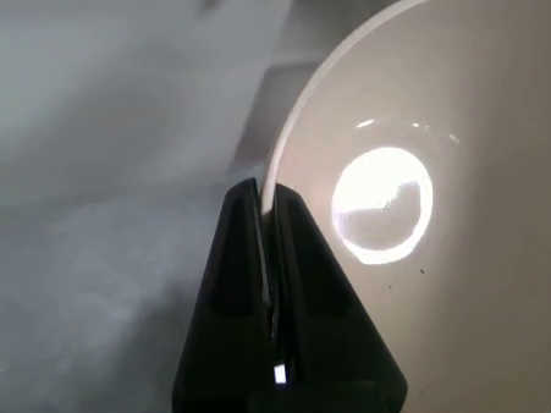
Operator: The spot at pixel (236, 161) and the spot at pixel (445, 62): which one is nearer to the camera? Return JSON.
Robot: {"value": "spot at pixel (445, 62)"}
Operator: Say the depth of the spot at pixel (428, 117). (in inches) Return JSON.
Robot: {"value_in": 6.9}
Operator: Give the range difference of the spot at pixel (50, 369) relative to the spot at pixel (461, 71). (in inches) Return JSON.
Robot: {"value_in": 17.2}
